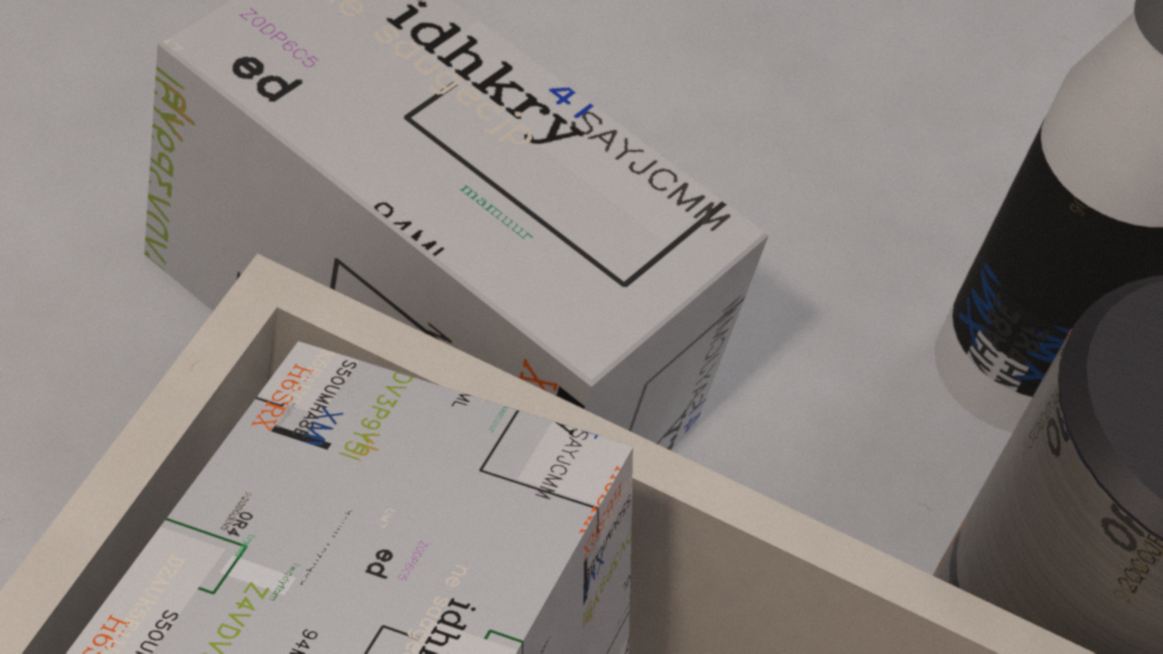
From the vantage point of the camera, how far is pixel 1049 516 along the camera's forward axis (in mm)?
450

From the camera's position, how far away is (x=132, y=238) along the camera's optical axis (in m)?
0.562

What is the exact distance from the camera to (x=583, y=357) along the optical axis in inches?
18.53

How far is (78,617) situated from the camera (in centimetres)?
42.7

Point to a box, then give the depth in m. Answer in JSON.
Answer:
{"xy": [445, 199], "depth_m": 0.490}

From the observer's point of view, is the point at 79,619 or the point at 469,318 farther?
the point at 469,318

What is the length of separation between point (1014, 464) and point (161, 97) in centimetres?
20.4

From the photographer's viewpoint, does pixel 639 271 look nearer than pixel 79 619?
No

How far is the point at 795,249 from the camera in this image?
23.68 inches

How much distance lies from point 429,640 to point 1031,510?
0.139 m

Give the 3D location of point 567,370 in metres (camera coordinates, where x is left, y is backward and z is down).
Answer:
(0.003, -0.470, 0.009)

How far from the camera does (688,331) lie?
0.499 meters

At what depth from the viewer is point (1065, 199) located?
52.0 centimetres

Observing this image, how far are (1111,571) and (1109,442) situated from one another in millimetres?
26

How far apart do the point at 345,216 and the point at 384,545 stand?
117 millimetres

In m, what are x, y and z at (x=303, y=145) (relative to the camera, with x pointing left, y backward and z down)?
(0.059, -0.492, -0.039)

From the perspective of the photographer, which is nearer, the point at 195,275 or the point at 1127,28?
the point at 1127,28

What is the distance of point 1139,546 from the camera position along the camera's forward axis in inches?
17.01
